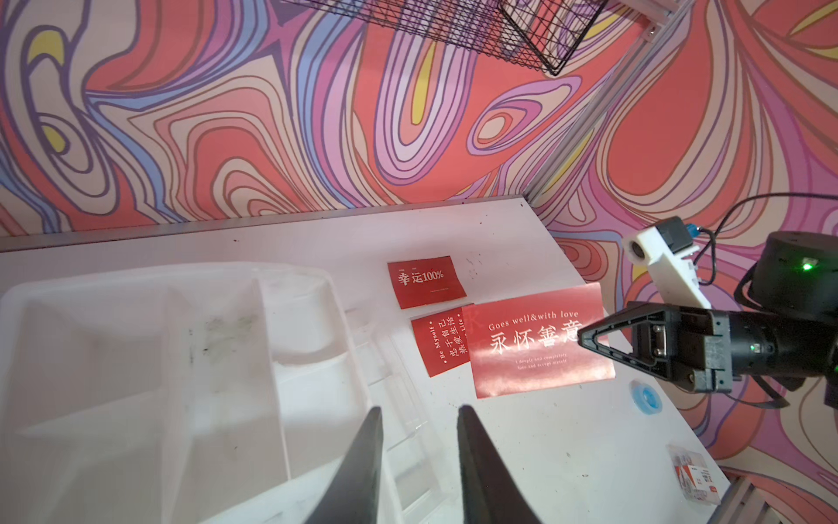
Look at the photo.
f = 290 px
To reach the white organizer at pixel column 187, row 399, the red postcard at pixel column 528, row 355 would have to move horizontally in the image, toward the left.
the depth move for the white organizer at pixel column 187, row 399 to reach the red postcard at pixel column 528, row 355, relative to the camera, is farther
